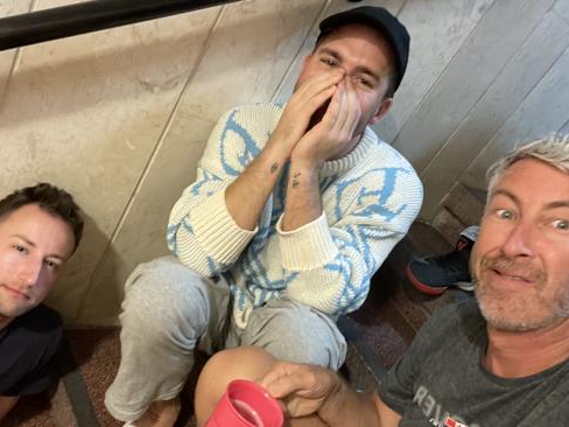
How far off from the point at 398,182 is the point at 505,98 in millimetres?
705

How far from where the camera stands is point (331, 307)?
1136 millimetres

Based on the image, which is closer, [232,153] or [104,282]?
[232,153]

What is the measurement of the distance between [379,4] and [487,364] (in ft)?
2.62

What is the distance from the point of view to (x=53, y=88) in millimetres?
1000

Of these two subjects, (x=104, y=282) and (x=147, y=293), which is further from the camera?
(x=104, y=282)

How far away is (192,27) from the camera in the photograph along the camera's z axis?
1064mm

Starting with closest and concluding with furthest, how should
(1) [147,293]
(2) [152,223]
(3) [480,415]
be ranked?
(3) [480,415]
(1) [147,293]
(2) [152,223]

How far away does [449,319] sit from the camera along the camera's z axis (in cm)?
105

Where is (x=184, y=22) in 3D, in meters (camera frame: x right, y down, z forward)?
(-0.20, -0.38, 1.05)

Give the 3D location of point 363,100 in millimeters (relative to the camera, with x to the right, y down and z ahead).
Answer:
(162, -233, 1129)

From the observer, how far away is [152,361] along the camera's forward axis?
3.47 feet

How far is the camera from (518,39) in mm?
1560

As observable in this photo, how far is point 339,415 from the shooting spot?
98cm

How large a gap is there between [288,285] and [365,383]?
17.1 inches

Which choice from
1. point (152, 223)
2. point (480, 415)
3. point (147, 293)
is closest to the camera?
point (480, 415)

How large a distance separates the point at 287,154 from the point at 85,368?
80 centimetres

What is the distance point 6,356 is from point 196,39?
79 cm

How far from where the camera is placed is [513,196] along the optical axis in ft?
2.93

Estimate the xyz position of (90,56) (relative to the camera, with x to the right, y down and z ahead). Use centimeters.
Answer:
(-37, -30, 100)

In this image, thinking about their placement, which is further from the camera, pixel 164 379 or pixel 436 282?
pixel 436 282

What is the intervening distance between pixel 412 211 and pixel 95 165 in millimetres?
719

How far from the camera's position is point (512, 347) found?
0.88 metres
